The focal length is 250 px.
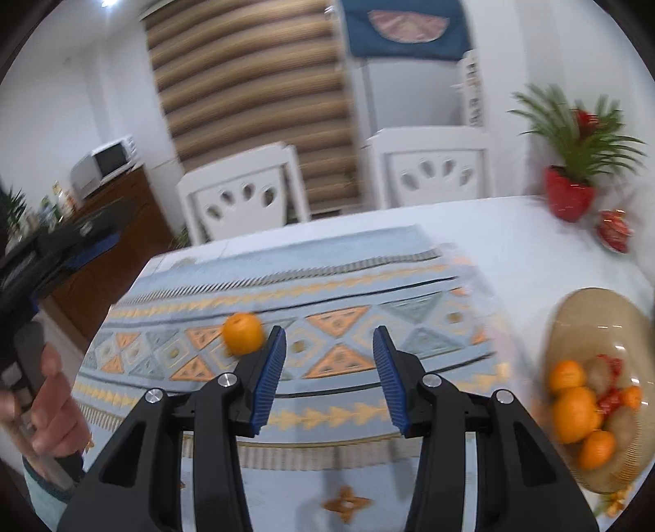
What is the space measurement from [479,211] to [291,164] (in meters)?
0.496

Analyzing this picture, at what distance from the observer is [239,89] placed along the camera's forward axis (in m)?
1.290

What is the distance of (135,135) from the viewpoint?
1333 mm

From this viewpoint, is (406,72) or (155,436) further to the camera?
(406,72)

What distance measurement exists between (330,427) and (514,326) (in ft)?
0.874

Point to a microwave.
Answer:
(109, 160)

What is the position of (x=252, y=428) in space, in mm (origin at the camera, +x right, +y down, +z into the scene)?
(-23, 48, 63)

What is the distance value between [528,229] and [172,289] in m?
0.768

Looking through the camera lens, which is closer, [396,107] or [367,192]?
[396,107]

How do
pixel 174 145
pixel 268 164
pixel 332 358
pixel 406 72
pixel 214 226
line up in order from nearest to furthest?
pixel 332 358, pixel 268 164, pixel 214 226, pixel 406 72, pixel 174 145

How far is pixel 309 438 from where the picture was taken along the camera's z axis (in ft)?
0.706

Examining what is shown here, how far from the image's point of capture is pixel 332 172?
5.625 feet

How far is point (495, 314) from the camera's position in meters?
0.278

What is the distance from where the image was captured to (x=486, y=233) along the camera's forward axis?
1.420ft

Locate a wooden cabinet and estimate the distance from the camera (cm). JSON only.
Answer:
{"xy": [146, 228], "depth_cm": 141.8}

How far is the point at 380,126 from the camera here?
0.936 metres

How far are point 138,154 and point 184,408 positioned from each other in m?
2.220

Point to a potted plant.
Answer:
(573, 163)

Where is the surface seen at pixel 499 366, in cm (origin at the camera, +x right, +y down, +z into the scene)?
(19.5, 10.9, 22.4)

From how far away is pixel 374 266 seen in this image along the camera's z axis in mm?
392
